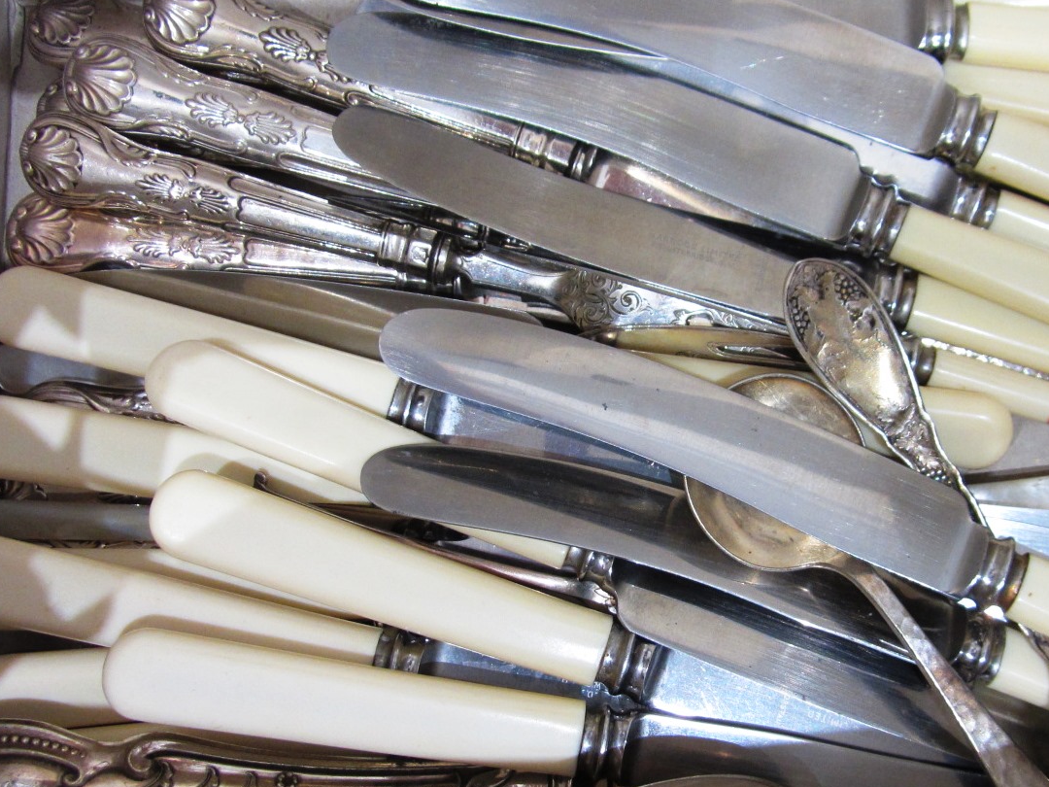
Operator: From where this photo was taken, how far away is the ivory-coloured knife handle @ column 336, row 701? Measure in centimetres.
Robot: approximately 21 cm
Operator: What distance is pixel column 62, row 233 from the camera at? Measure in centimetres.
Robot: approximately 25 cm
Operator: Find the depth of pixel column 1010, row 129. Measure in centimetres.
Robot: approximately 24 cm
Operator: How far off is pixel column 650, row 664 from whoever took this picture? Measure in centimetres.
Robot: approximately 23 cm
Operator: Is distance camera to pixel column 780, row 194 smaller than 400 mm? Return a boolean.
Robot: true
